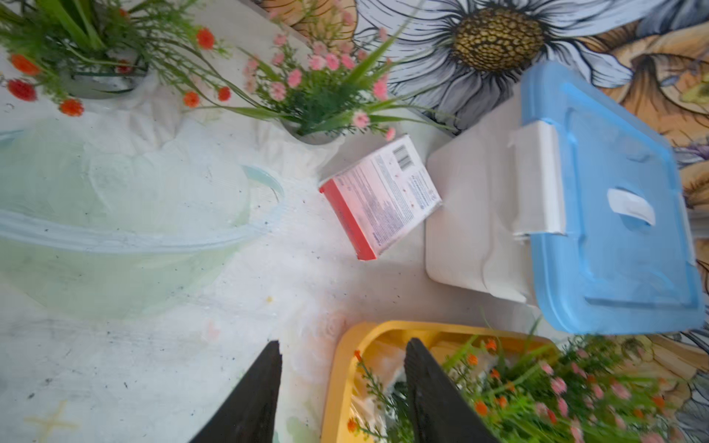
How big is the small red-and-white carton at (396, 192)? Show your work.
True size ≈ 13.4 cm
Edge pixels: (341, 224), (428, 175)
Size in pixels = sqrt((428 - 341)^2 + (224 - 175)^2) = 100 px
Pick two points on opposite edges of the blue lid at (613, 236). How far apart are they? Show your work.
True size ≈ 23.6 cm
Edge pixels: (603, 93), (621, 333)
Size in pixels = sqrt((621 - 603)^2 + (333 - 93)^2) = 241 px
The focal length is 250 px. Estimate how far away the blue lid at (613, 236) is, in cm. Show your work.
Distance from the camera = focal length * true size / size in pixels = 250 * 23.6 / 241 = 24.5 cm
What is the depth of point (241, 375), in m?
0.25
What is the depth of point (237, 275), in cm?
26.2
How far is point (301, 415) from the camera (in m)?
0.27
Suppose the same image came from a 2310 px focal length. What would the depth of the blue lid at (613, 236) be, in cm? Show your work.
Distance from the camera = focal length * true size / size in pixels = 2310 * 23.6 / 241 = 226.2 cm
